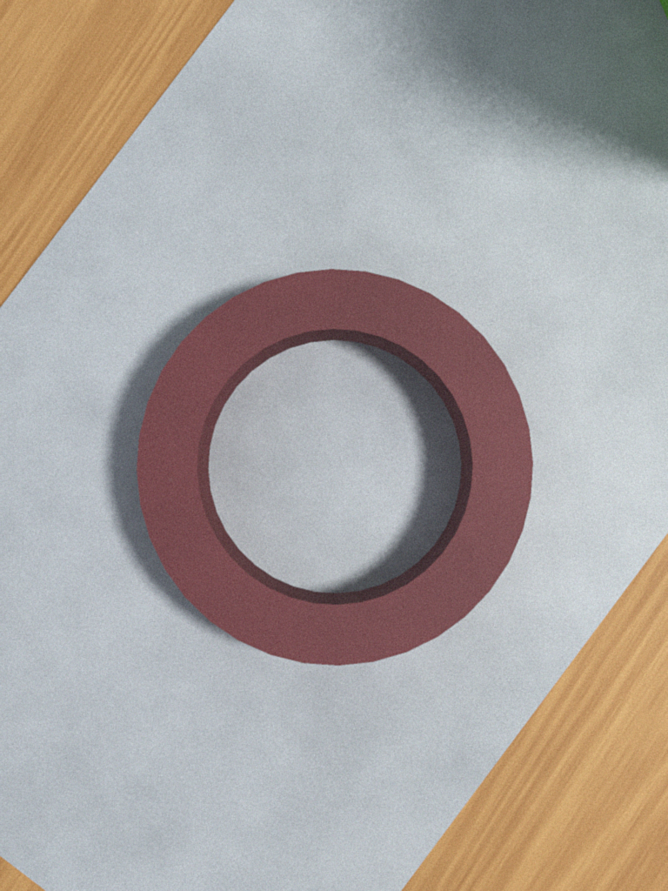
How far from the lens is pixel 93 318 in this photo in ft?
0.95

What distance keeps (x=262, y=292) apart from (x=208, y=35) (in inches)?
3.47

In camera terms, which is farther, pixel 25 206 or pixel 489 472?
pixel 25 206

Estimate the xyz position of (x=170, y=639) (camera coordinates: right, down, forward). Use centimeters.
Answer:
(-4.9, 5.8, 28.6)

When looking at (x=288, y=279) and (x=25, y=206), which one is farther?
(x=25, y=206)

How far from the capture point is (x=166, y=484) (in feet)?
0.86

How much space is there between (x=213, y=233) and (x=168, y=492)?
8.2cm

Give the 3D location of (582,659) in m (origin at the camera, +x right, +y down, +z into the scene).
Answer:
(0.075, 0.064, 0.288)

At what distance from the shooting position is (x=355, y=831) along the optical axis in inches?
11.23

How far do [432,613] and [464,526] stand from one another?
25 millimetres

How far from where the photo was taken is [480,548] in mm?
263

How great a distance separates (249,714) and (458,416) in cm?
10.9

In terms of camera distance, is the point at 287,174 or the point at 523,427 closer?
the point at 523,427

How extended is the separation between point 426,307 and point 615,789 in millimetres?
155

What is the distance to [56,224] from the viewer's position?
0.954ft

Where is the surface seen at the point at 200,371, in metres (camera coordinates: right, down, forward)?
(-0.037, -0.020, 0.264)

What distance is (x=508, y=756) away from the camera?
11.31 inches

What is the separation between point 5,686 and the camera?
0.939ft

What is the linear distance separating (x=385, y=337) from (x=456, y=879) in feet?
0.53

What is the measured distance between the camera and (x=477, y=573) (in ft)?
0.86

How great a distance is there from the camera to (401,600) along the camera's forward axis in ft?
0.86
